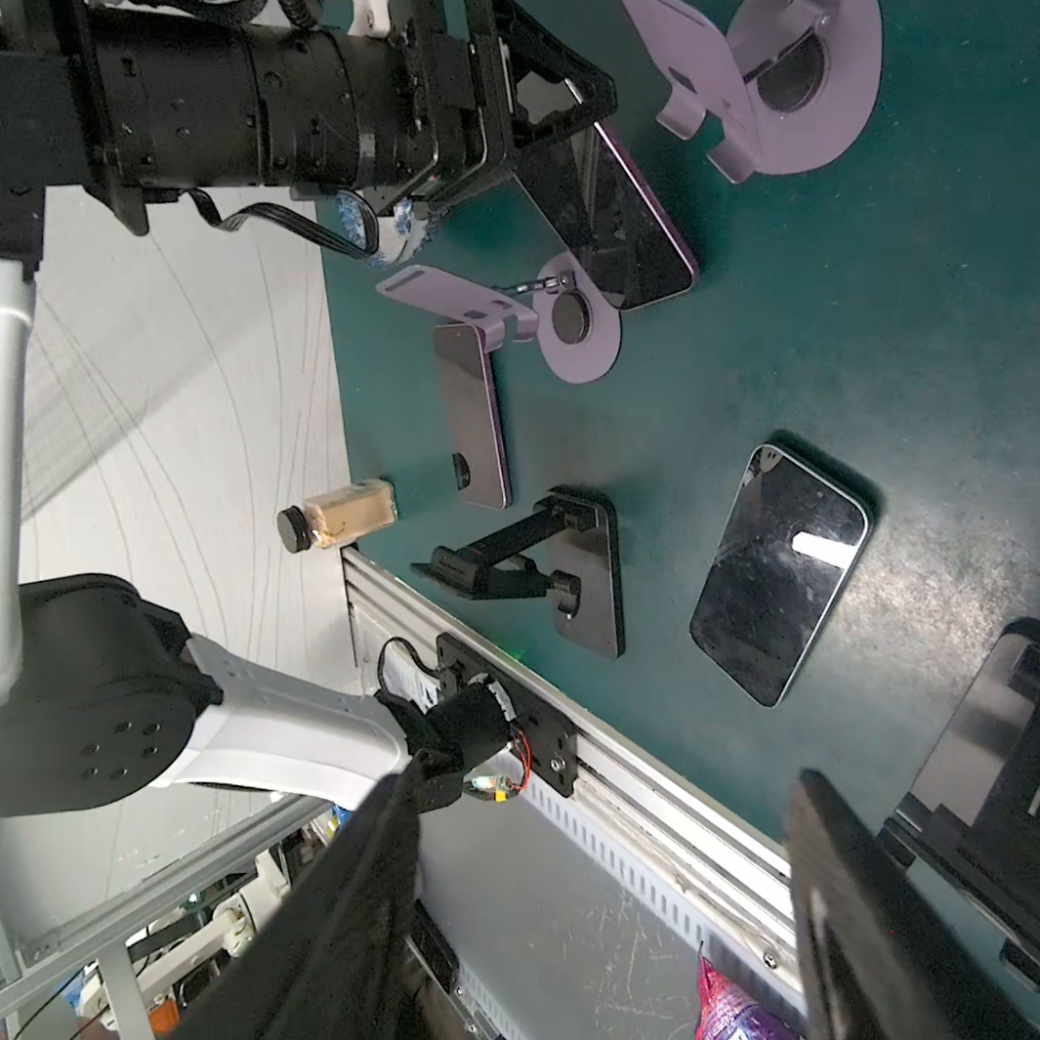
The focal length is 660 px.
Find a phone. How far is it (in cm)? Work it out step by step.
Position in the image: (798, 525)
Opposite edges: (718, 548), (831, 606)
Size in the image = √((831 - 718)² + (606 - 548)²) = 127 px
Real size ≈ 7.0 cm
Depth = focal length × real size / size in the image = 660 × 7.0 / 127 = 36.4 cm
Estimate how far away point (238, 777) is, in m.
0.38
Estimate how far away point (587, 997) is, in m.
0.62
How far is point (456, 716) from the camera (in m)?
0.56
